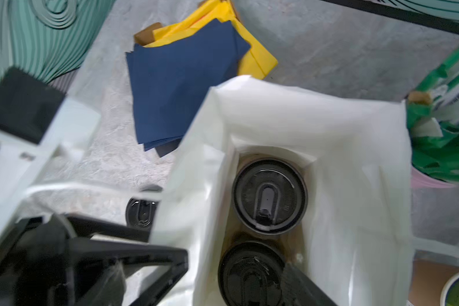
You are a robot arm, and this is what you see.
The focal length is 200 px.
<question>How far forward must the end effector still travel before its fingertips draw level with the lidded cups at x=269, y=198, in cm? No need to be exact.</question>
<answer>13 centimeters.</answer>
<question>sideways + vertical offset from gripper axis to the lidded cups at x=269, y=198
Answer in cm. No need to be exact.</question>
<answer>8 centimeters to the right / 5 centimeters down.</answer>
